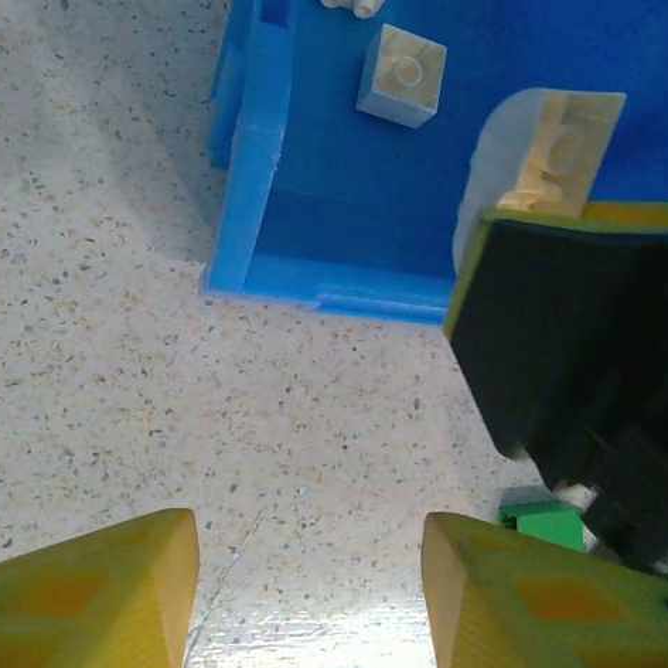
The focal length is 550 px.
is the blue tray seen at (x=344, y=197) sitting to the left of the fingers? (yes/no) Answer: No
Looking at the picture, is the green lego seen at (x=554, y=520) to the right or to the left of the fingertips? Answer: right
On the screen, to get to the green lego seen at (x=554, y=520), which vertical direction does the blue tray seen at (x=344, y=197) need to take? Answer: down
Will the fingertips stop short of the blue tray seen at (x=344, y=197) if the gripper is pushed forward 30 cm? (yes/no) Answer: No
